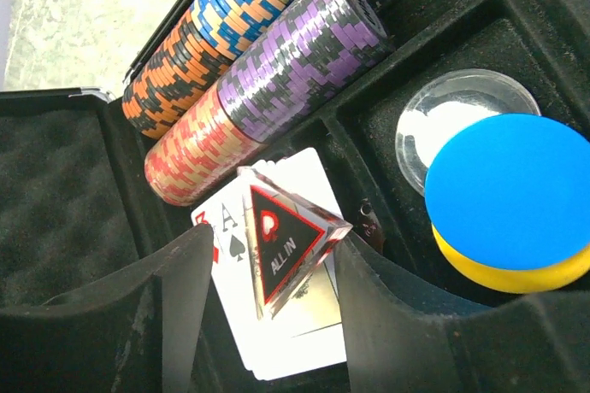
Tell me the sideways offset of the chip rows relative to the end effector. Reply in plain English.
Around 0.5 cm to the left.
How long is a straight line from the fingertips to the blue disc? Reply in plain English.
About 8.6 cm straight-line.
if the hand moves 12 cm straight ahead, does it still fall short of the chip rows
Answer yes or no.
no
